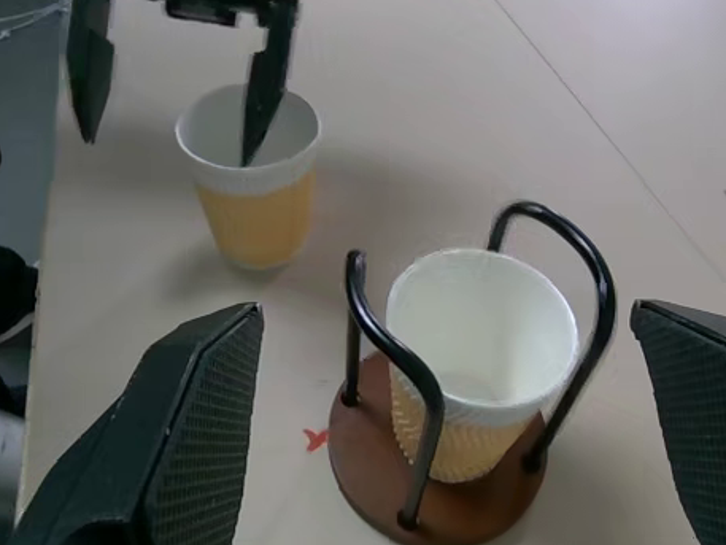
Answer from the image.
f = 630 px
Operator: What distance separates pixel (695, 369) from the camera?
Robot: 8.4 centimetres
Operator: From the camera, how far is pixel (126, 301)?
Robot: 34.5 centimetres
Operator: Estimate depth: pixel (364, 463).
Robot: 28.8 centimetres
Operator: Measure pixel (469, 191) to pixel (123, 258), straight line.
Robot: 21.9 centimetres
Operator: Can you tell me whether pixel (123, 258) or pixel (291, 480) is closer to the camera?
Robot: pixel (291, 480)
